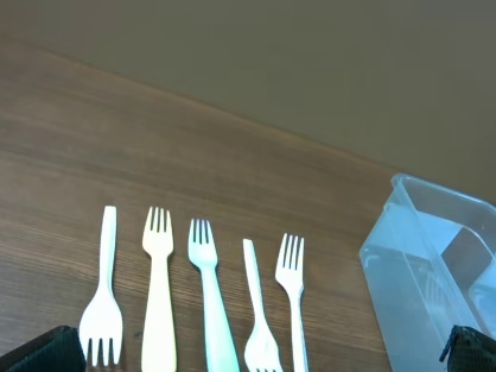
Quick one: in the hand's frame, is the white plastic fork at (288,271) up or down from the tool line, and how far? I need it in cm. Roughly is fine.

It's 14 cm down.

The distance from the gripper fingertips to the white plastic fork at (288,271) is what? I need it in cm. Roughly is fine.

Distance is 27 cm.

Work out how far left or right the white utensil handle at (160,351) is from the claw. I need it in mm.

From here, 71 mm left.

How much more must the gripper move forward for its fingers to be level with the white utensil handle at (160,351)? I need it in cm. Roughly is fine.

Something like 12 cm.

